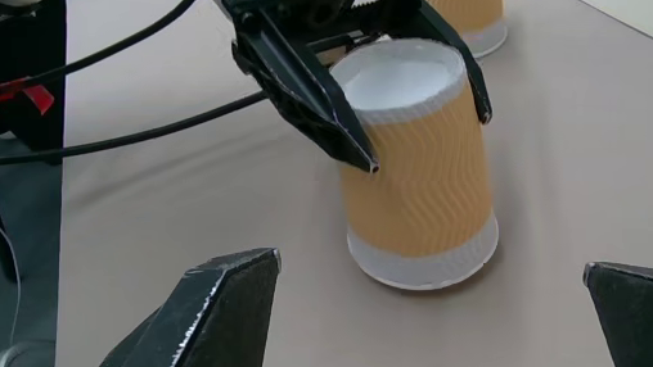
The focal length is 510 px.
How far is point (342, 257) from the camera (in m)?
0.253
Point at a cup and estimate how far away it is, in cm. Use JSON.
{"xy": [422, 222], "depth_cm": 20.7}
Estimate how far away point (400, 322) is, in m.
0.224
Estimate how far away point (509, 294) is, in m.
0.227
